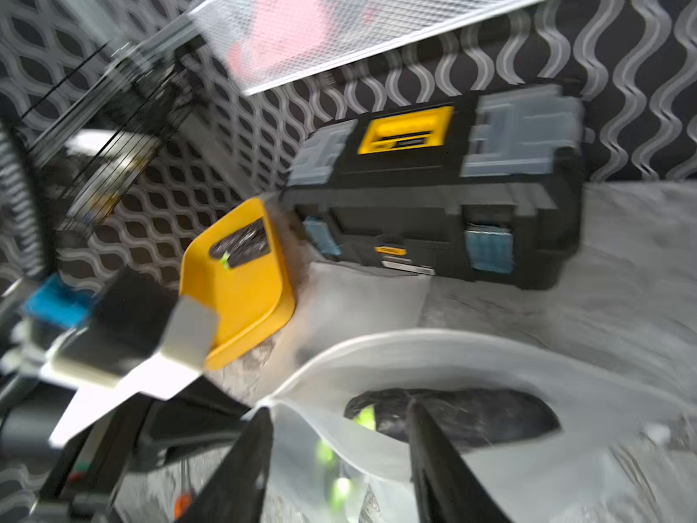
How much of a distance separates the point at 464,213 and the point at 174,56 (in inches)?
24.27

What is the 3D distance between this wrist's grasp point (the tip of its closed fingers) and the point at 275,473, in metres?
0.374

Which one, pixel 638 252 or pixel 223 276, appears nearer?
pixel 638 252

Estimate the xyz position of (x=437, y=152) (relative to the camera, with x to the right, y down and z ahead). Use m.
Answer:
(0.110, -0.126, 0.362)

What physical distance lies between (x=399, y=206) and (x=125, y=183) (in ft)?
1.668

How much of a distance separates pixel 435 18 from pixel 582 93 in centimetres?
25.6

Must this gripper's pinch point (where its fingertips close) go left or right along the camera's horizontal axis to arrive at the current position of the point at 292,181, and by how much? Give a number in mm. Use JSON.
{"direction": "left", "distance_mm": 90}

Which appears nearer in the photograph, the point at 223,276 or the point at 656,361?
the point at 656,361

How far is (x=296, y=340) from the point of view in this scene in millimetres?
538

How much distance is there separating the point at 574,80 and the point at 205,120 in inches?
30.24

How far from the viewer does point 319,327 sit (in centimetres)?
53.3

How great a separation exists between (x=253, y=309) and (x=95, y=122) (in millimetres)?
463

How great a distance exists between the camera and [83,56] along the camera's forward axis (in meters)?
0.558

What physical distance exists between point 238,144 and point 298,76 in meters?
0.481

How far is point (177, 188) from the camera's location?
2.454 feet

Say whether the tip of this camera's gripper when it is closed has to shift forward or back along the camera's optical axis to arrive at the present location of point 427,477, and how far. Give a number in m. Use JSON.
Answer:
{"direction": "back", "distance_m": 0.020}

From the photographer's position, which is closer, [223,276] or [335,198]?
[335,198]

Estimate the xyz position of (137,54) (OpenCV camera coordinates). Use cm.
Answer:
(-43.1, -39.3, 58.0)

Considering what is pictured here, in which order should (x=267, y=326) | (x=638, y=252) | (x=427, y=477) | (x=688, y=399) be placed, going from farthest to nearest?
1. (x=267, y=326)
2. (x=638, y=252)
3. (x=688, y=399)
4. (x=427, y=477)

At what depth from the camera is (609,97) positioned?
14.72 inches

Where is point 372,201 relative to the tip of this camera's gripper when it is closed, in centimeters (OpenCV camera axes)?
(3.2, -12.3, 29.1)

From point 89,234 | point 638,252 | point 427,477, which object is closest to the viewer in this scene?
point 427,477

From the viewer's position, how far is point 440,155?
1.173 ft

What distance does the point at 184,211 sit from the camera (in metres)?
0.767

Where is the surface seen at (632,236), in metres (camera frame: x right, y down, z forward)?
(0.376, -0.031, 0.394)

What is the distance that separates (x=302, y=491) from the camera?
37.1 cm

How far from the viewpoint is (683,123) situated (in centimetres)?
36.7
